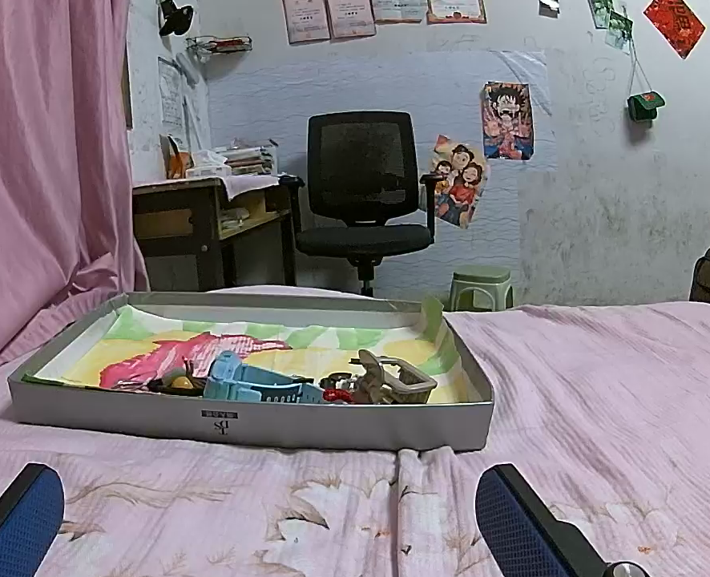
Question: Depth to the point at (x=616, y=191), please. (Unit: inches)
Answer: I'd estimate 85.2 inches.

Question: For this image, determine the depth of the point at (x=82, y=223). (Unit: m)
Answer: 1.012 meters or so.

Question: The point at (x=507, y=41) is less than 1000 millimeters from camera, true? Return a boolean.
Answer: False

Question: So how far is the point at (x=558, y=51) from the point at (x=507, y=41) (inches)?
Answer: Just about 10.2 inches.

